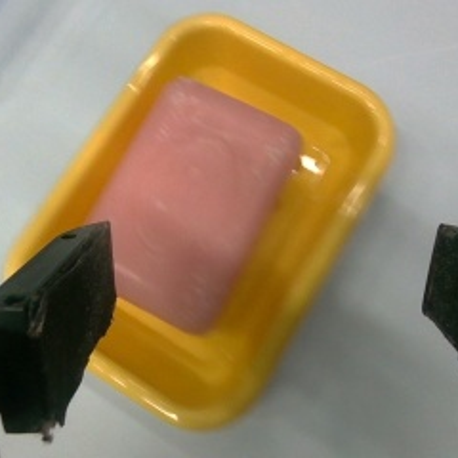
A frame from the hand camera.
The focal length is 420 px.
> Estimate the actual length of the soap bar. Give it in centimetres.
Roughly 7.6 centimeters.
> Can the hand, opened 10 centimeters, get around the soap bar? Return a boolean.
True
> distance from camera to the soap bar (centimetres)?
Somewhere near 13.1 centimeters.
